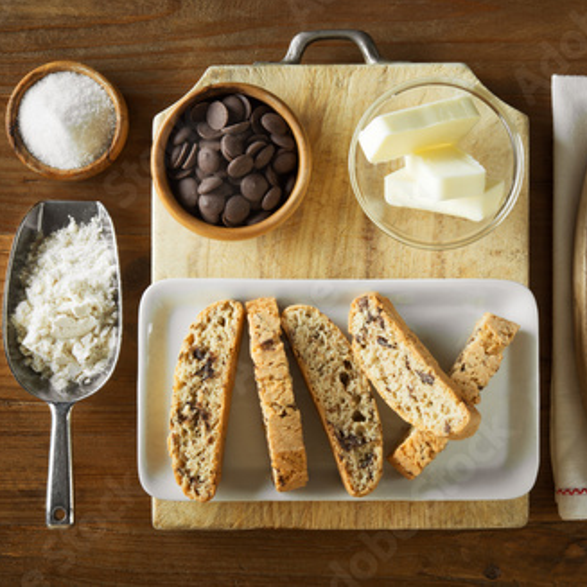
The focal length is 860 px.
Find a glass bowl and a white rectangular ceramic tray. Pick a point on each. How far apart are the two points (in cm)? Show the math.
Glass bowl: pixel (474, 142), depth ≈ 42.1 cm
White rectangular ceramic tray: pixel (426, 318), depth ≈ 42.7 cm
Difference across the image ≈ 9.0 cm
Depth difference = 42.7 - 42.1 = 0.6 cm
Straight-line distance = √(difference across the image² + depth difference²) = √(9.0² + 0.6²) = 9.0 cm
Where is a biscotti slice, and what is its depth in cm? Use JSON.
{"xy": [203, 397], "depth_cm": 41.0}
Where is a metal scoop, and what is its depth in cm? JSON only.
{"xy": [31, 377], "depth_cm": 43.4}
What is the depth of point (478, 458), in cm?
42.3
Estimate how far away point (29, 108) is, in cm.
43.6
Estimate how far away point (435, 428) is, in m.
0.398
